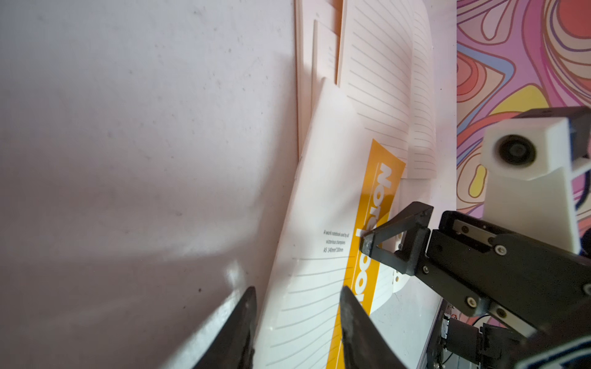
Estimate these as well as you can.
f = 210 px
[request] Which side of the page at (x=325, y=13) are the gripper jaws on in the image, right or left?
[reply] left
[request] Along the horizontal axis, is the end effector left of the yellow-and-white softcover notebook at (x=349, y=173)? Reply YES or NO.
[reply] YES
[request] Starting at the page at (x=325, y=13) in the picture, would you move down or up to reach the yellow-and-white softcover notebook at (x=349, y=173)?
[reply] down
